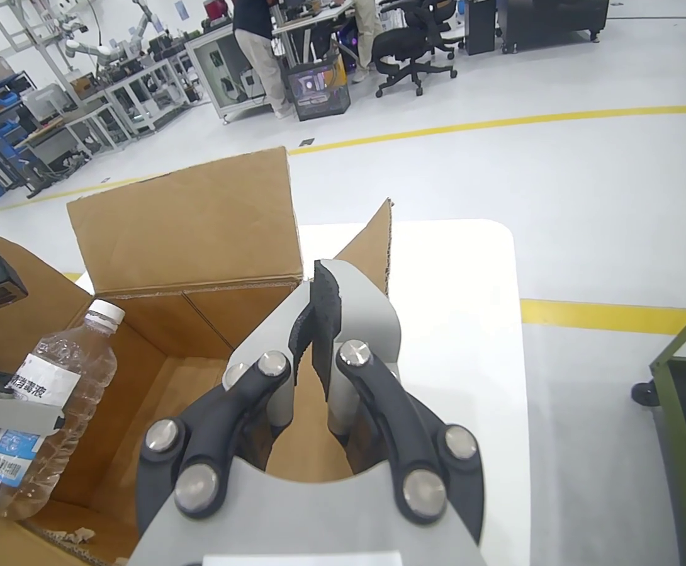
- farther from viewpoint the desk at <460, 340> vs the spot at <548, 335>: the spot at <548, 335>
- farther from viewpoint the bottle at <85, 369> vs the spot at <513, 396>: the spot at <513, 396>
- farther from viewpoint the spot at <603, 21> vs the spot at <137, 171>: the spot at <137, 171>
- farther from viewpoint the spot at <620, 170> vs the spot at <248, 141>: the spot at <248, 141>
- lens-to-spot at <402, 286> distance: 0.460 m
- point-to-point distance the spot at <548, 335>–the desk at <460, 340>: 0.811 m
